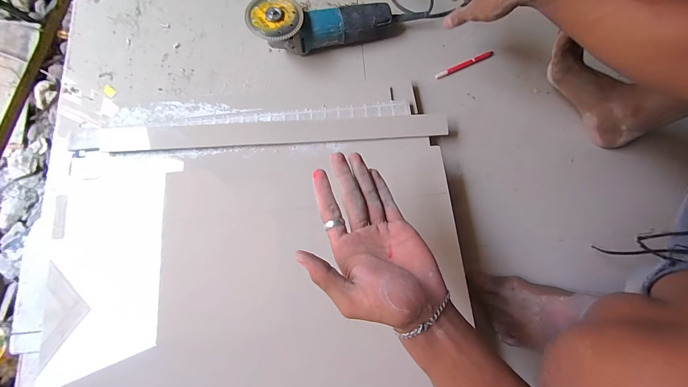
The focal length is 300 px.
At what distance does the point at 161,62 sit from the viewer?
60.5cm

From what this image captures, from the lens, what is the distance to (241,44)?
2.027ft

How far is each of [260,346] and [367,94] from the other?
68.0cm

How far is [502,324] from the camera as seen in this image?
19.33 inches

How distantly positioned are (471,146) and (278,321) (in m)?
0.679

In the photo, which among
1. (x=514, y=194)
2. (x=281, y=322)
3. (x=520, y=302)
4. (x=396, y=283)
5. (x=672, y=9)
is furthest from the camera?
(x=281, y=322)

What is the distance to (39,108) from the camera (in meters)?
0.664

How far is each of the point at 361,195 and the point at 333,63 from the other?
398 millimetres

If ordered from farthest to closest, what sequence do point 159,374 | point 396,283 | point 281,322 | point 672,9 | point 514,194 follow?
point 281,322 → point 159,374 → point 514,194 → point 672,9 → point 396,283

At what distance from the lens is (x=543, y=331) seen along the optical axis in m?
0.468

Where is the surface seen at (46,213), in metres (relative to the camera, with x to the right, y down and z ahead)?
(-0.487, 0.033, 0.497)

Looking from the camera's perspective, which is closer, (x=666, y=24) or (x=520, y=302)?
(x=666, y=24)

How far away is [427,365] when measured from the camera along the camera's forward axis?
27.0 cm

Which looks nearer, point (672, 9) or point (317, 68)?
point (672, 9)

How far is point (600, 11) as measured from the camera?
0.335 meters

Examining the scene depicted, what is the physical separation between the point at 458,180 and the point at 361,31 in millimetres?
336

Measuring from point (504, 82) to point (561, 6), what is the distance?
25.9cm

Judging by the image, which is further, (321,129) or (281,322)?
(281,322)

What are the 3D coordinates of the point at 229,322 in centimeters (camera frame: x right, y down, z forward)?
(-30.5, 34.2, 80.6)

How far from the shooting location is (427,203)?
0.476 m

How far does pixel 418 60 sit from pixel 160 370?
842 mm

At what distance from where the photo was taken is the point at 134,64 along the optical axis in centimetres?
60.1

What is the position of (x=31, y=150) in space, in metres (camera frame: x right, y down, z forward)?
(-0.673, -0.093, 0.652)
